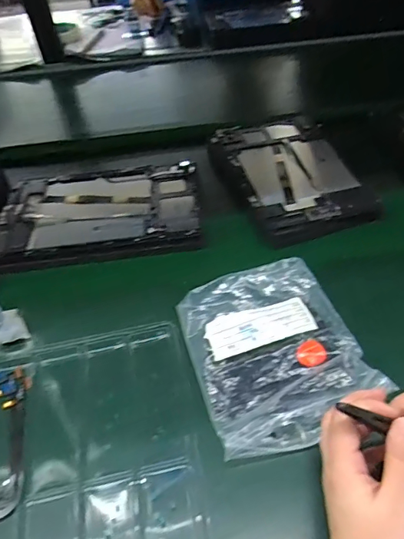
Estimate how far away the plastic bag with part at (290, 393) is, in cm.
40.3
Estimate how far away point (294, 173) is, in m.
0.580
